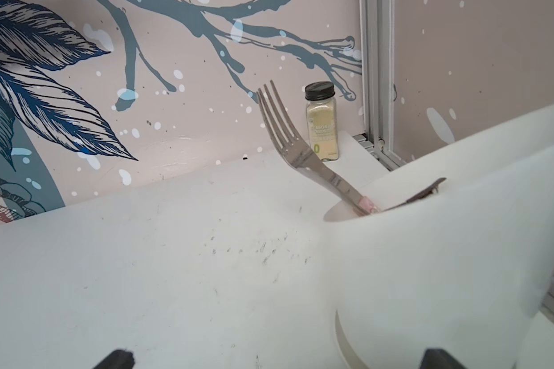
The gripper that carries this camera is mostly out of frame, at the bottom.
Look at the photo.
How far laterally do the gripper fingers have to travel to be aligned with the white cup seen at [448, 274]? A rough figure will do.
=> 7 cm right
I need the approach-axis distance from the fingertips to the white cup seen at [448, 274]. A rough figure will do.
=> 4 cm
